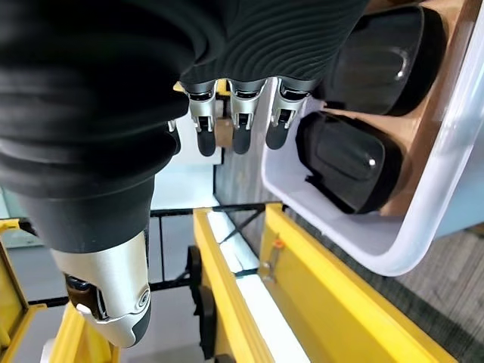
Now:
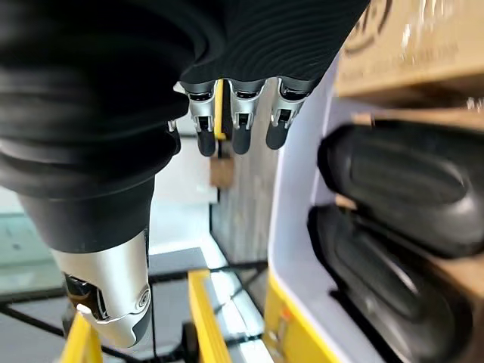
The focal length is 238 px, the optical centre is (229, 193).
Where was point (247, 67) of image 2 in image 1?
on the gripper
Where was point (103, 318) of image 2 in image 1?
on the gripper
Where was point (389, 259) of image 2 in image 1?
[352, 140]
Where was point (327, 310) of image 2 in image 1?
[306, 199]
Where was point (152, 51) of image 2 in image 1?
on the gripper
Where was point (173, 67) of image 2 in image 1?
on the gripper
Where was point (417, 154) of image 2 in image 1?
[378, 47]
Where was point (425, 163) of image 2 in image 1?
[382, 53]
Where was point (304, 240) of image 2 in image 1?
[292, 154]
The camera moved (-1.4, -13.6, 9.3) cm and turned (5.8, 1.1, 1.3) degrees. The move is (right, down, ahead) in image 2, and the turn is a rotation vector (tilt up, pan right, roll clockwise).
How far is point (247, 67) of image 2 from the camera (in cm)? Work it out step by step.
Same point in image 1: it moves with the camera, so can't triangulate
Depth by eye ≈ 8.2 cm
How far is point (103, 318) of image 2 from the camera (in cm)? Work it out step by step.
Same point in image 1: it moves with the camera, so can't triangulate
Depth by eye ≈ 7.8 cm
